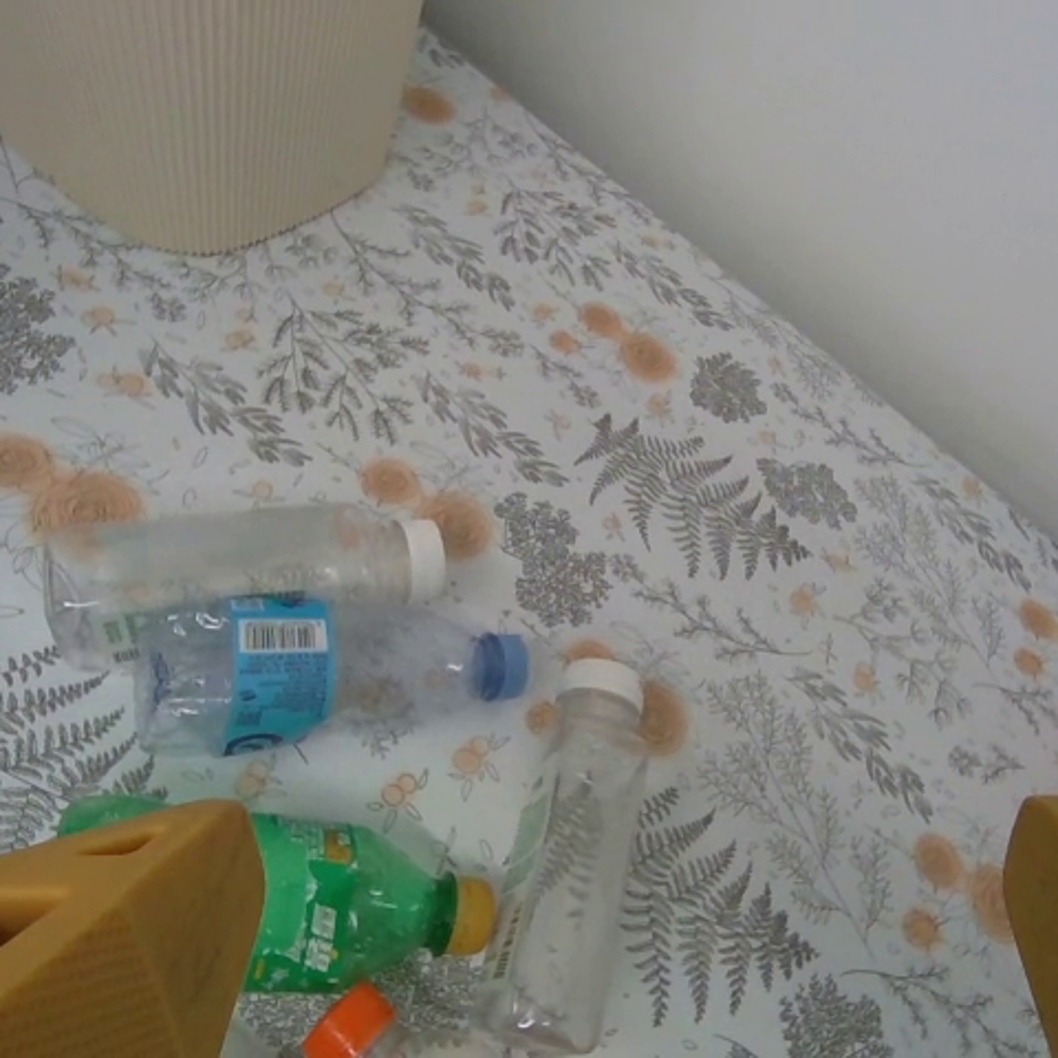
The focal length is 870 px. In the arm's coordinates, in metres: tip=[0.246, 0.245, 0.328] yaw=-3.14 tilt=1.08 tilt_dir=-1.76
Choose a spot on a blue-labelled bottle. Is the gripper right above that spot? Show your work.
Blue-labelled bottle: pixel (296, 668)
Going straight down, the gripper lands at: (383, 1022)
Gap right in the picture ≈ -0.053 m
Gap up in the picture ≈ 0.116 m
Picture right, in the arm's axes = (cos(yaw), sin(yaw)) = (cos(-3.14), sin(-3.14)) = (-1.000, -0.002)
Picture up, in the arm's axes = (-sin(yaw), cos(yaw)) = (0.002, -1.000)
Move = gap right × picture right + gap up × picture up = -0.053 × (-1.000, -0.002) + 0.116 × (0.002, -1.000) = (0.053, -0.116) m
Target = tip + move = (0.246, 0.245) + (0.053, -0.116) = (0.299, 0.129) m
Length of the move = √(0.053² + (-0.116)²) = 0.128 m
Lined up (within 0.02 m)? 0.128 ≥ 0.02, so no
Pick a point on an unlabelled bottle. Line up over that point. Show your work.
Unlabelled bottle: pixel (252, 552)
Going straight down, the gripper lands at: (383, 1022)
Gap right in the picture ≈ -0.079 m
Gap up in the picture ≈ 0.163 m
Picture right, in the arm's axes = (cos(yaw), sin(yaw)) = (cos(-3.14), sin(-3.14)) = (-1.000, -0.002)
Picture up, in the arm's axes = (-sin(yaw), cos(yaw)) = (0.002, -1.000)
Move = gap right × picture right + gap up × picture up = -0.079 × (-1.000, -0.002) + 0.163 × (0.002, -1.000) = (0.079, -0.163) m
Target = tip + move = (0.246, 0.245) + (0.079, -0.163) = (0.325, 0.082) m
Length of the move = √(0.079² + (-0.163)²) = 0.181 m
Lined up before moving (within 0.02 m)? 0.181 ≥ 0.02, so no
